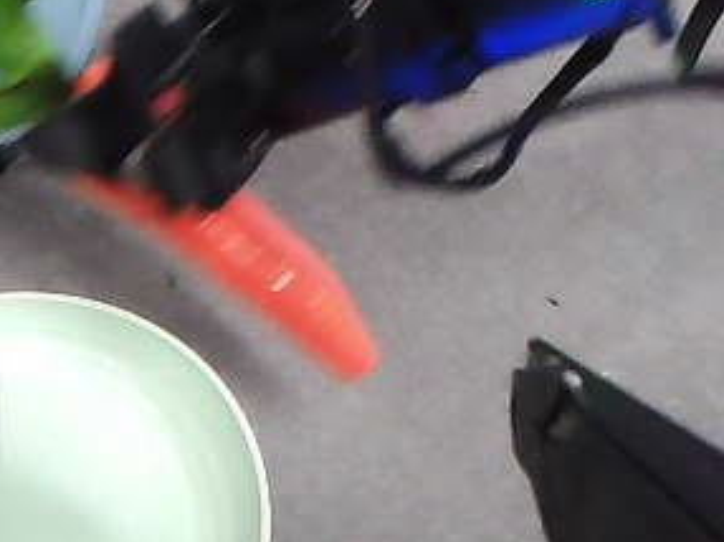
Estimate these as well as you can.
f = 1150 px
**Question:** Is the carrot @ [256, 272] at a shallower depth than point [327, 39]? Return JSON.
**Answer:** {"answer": false}

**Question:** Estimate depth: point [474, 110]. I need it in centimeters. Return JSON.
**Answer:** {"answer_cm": 64.0}

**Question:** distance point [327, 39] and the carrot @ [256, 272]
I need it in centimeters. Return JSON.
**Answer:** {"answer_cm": 14.2}

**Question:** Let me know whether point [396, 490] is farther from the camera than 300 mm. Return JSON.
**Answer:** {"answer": true}

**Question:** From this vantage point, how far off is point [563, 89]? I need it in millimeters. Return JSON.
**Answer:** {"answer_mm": 423}

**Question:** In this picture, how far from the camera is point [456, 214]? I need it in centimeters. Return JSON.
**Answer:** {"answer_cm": 59.1}

